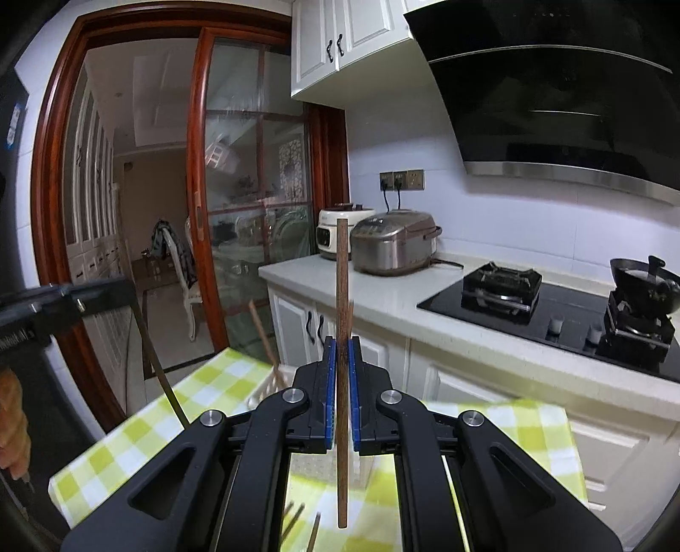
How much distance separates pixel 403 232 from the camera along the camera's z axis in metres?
0.85

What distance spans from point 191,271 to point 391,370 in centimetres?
218.6

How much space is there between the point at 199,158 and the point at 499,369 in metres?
1.29

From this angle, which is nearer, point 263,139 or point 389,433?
point 389,433

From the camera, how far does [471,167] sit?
81.0 cm

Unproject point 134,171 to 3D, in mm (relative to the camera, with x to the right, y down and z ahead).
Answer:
(-3984, -2104, 3545)

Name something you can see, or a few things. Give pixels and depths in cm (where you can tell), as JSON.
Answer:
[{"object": "brown chopstick", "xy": [342, 297], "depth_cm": 12.5}, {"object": "pale basket", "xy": [272, 390]}]

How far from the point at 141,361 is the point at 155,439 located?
1.99 metres

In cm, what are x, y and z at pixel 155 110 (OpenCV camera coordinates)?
(-271.7, -248.9, 246.6)

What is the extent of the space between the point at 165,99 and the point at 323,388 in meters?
4.29

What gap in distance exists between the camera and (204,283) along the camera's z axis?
1092 millimetres

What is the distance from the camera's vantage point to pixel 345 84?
0.94m

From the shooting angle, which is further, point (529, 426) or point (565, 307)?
point (565, 307)

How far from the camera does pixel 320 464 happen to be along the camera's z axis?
0.27 m

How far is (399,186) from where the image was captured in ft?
3.89

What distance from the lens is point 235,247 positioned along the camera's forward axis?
3.964 ft

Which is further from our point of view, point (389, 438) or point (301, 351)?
point (301, 351)

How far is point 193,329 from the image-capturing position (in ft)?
6.89
